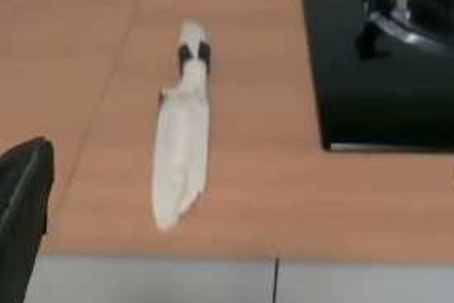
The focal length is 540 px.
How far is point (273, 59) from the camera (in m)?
0.494
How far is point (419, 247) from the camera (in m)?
0.348
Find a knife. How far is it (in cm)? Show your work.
Location: (183, 137)
Opposite edges: (157, 123), (208, 127)
Size in pixels = sqrt((208 - 157)^2 + (127 - 123)^2) = 51 px
Physical size ≈ 4.0 cm
Distance from the camera = focal length * physical size / size in pixels = 540 * 4.0 / 51 = 42.4 cm
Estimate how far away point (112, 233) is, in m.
0.353
